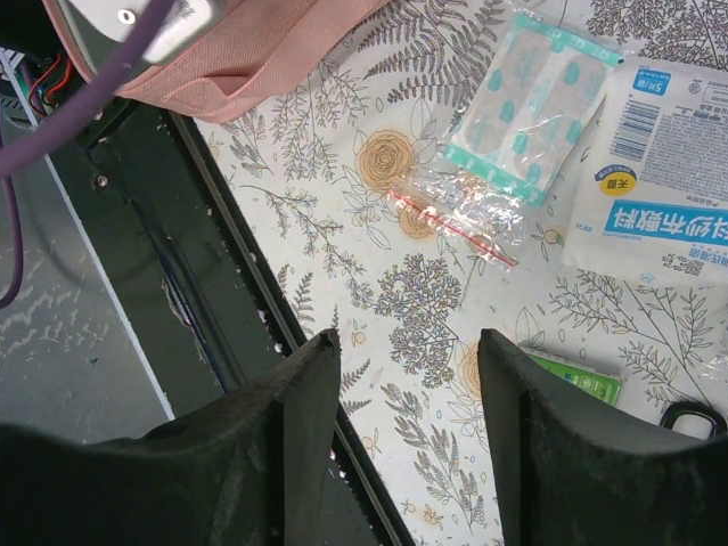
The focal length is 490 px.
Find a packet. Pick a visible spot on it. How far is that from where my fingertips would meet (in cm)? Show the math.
Where the fingertips would meet: at (408, 338), depth ≈ 14.9 cm
Packet: at (710, 136), depth ≈ 23.6 cm
Forward = object depth − fingertip depth = 23.6 − 14.9 = 8.7 cm
Right of the fingertips ≈ 14.5 cm
Down from the fingertips ≈ -8.7 cm
Distance = √(forward² + right² + down²) = √(8.7² + 14.5² + (-8.7)²) = 19.0 cm
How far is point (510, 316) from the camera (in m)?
0.295
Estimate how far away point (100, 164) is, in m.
0.396
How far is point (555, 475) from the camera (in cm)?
6.8
